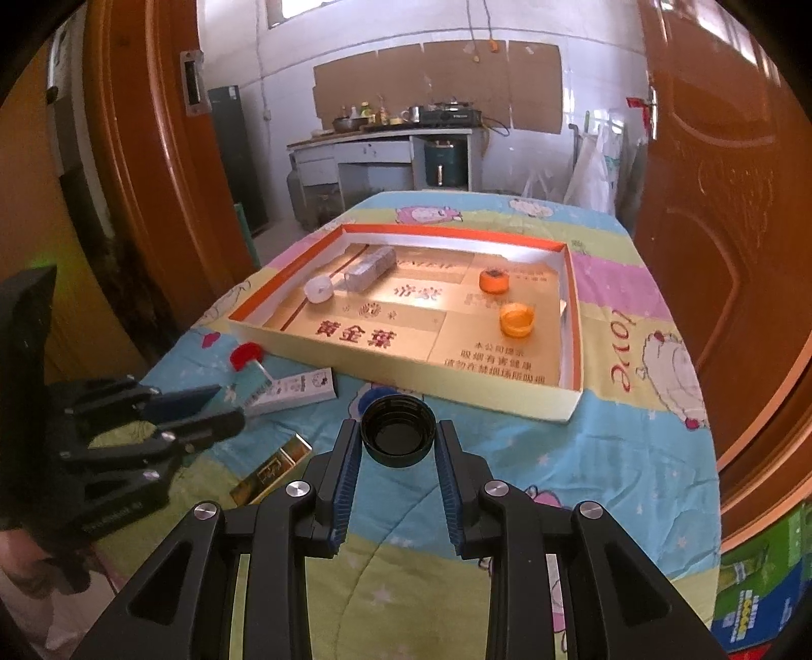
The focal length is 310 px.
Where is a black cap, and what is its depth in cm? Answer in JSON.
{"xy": [398, 442], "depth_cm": 12.1}
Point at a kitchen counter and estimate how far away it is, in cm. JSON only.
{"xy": [379, 147], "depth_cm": 150.7}
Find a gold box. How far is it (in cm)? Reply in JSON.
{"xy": [274, 470], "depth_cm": 16.7}
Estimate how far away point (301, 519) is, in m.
0.071
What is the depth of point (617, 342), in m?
0.233
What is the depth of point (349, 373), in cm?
23.5
